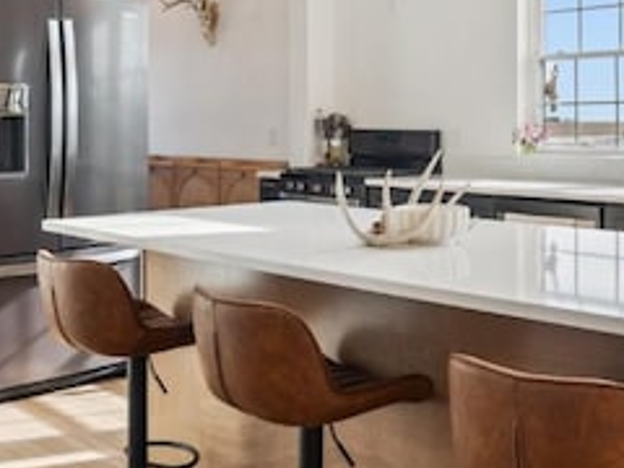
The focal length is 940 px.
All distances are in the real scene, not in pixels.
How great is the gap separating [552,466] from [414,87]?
443cm

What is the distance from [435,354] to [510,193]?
7.39 feet

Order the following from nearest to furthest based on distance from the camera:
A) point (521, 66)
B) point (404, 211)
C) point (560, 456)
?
point (560, 456) → point (404, 211) → point (521, 66)

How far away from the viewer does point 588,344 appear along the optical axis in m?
2.00

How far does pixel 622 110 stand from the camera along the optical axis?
488 centimetres

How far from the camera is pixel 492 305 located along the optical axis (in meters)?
1.80

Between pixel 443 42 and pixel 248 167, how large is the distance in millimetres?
1898

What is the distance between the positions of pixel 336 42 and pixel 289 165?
0.89 meters

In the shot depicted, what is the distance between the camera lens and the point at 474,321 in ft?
7.36

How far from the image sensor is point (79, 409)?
4467 millimetres

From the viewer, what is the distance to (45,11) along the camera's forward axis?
447cm

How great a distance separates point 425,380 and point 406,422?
0.23 meters

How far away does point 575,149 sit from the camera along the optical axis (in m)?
5.07

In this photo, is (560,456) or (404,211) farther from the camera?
(404,211)

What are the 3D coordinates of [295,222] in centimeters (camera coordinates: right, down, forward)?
(-5, -4, 313)

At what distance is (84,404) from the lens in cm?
454

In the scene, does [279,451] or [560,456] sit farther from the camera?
[279,451]

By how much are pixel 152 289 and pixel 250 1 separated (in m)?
4.06

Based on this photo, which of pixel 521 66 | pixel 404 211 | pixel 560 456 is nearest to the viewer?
pixel 560 456

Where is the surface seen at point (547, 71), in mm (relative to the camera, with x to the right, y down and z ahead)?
(1351, -929, 5197)

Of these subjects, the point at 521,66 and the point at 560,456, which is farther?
the point at 521,66

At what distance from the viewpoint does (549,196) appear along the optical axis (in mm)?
4308

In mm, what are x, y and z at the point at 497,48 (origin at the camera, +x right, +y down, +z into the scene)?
(1079, -1077, 5279)
